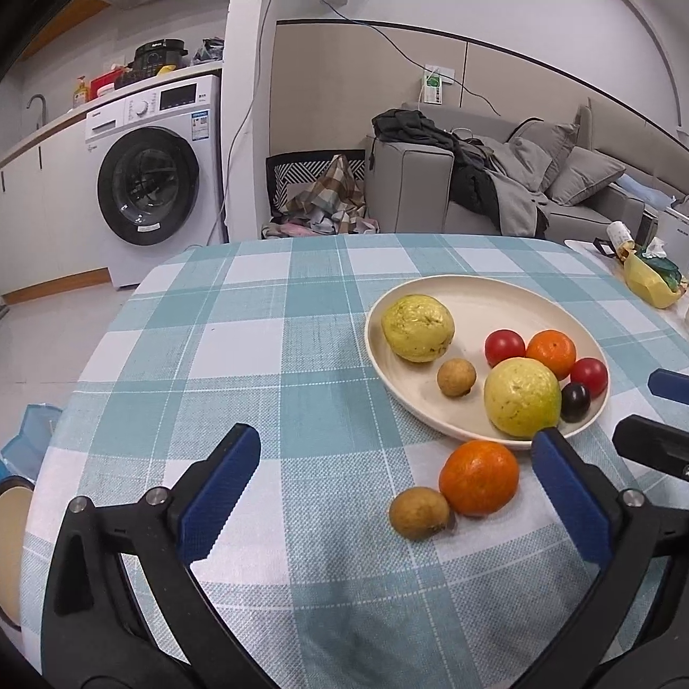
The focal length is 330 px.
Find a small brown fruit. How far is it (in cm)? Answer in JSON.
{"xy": [457, 377], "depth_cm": 20.6}
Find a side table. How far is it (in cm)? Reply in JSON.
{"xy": [669, 313], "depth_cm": 56.7}
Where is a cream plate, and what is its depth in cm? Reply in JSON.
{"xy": [501, 307], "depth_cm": 31.1}
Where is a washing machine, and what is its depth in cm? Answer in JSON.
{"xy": [150, 186], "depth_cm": 103.3}
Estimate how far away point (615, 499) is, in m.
0.063
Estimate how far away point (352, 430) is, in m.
0.197
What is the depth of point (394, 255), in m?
0.411
